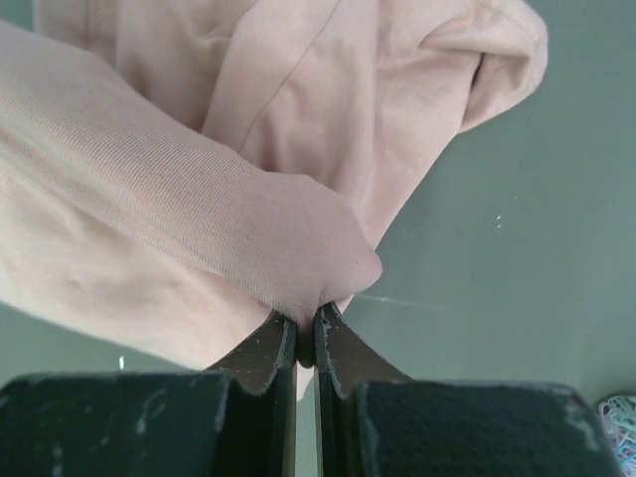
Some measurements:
Prompt: What's the range from the camera to the point at 392,303 (metres)?
Response: 0.240 m

Prompt: What's the range from the camera to the point at 355,453 (metres)?
Response: 0.036 m

Prompt: What's the range from the camera to the point at 470,104 (metres)?
Response: 0.197 m

Prompt: What's the range from the camera to the point at 336,296 (metres)?
Response: 0.131 m

Prompt: What's the range from the camera to the point at 15,297 (metres)?
Response: 0.189 m

Prompt: What's the range from the camera to the point at 448,14 (metres)?
Response: 0.181 m

